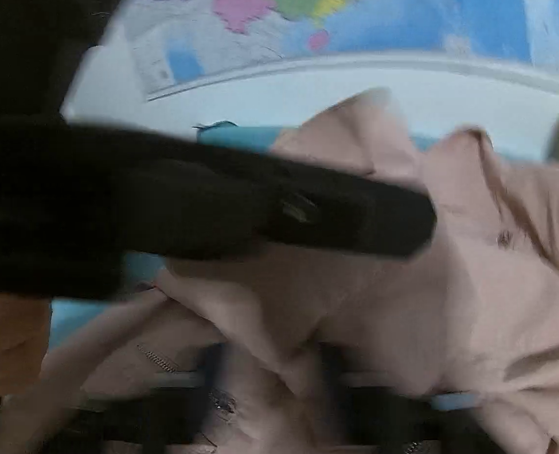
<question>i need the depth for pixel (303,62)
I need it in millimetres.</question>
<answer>~364 millimetres</answer>
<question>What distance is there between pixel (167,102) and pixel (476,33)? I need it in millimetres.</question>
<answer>~607 millimetres</answer>
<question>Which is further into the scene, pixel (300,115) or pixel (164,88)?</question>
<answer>Pixel (164,88)</answer>
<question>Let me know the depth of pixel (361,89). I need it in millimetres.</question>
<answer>~339 millimetres</answer>
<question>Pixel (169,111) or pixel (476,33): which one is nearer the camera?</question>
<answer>Pixel (476,33)</answer>
